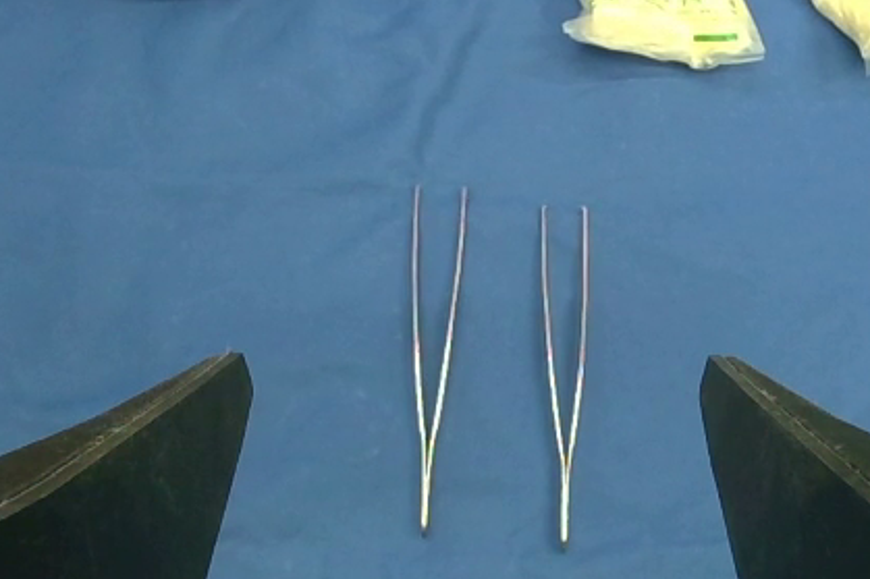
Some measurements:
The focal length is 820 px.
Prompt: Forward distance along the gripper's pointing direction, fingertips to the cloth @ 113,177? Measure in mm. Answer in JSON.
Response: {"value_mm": 169}

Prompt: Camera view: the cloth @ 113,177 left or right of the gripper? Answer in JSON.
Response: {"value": "left"}

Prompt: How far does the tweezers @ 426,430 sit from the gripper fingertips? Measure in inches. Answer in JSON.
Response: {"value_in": 6.4}

